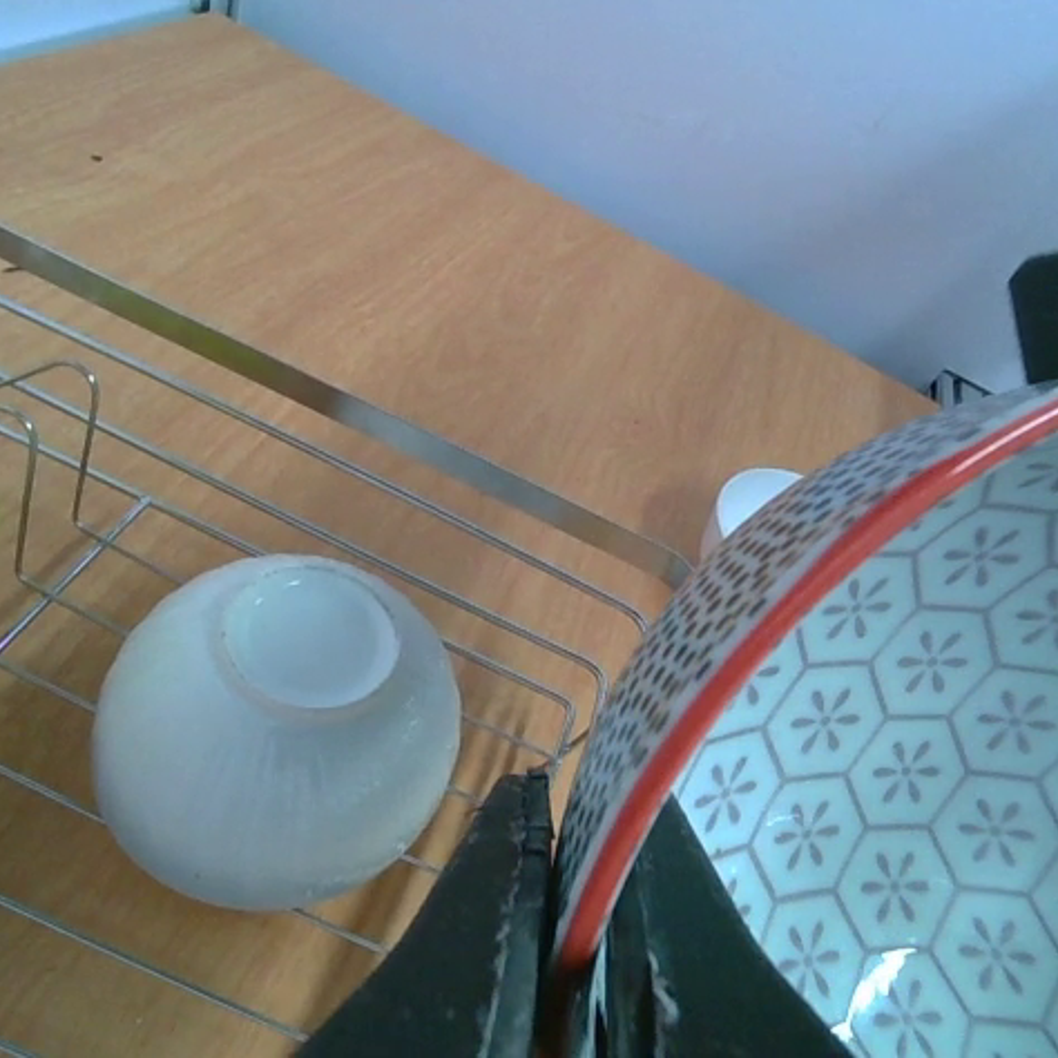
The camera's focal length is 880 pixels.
The span of the white bowl near (280, 717) from edge to edge is 10.8 centimeters.
Relative to the camera, the white bowl near (280, 717) sits at a depth of 24.4 centimeters.
The distance from the camera to the dish rack is 36.8 centimeters.
In the real scene, the white bowl near (280, 717) and the dish rack near (112, 516) are separated by 17.6 centimeters, point to point.
